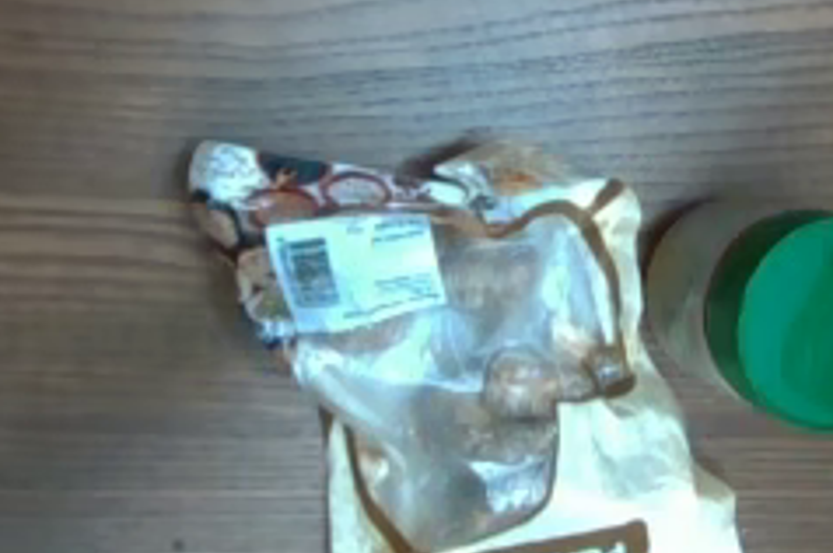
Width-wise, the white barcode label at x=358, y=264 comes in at 47 millimetres.
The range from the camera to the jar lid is 342 millimetres.
